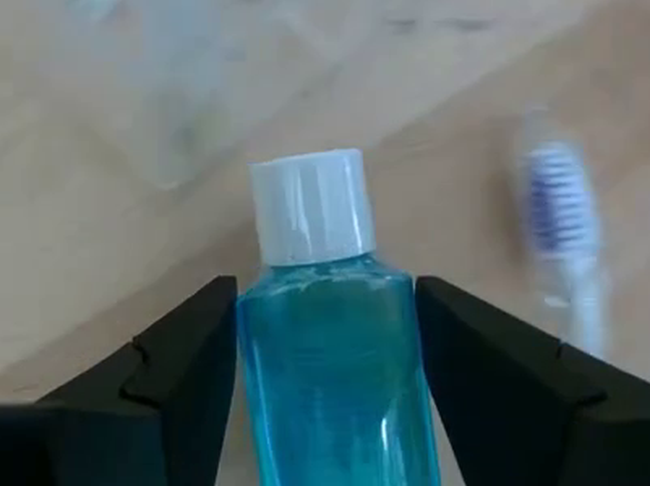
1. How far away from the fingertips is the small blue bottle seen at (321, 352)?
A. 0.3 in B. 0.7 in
B. 0.7 in
